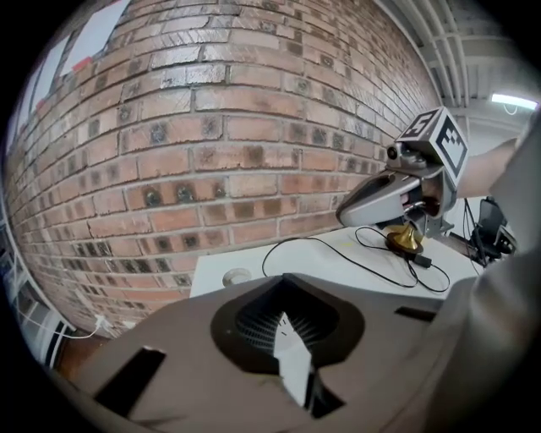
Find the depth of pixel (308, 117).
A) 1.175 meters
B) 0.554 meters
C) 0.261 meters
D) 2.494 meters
C
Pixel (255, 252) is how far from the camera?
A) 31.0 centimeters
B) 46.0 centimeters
A
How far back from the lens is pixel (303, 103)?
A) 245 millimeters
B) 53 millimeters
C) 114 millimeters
A
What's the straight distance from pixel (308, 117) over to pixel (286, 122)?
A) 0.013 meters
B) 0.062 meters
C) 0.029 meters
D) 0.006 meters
B
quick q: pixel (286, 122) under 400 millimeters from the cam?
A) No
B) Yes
B
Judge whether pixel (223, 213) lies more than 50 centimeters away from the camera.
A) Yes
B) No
B
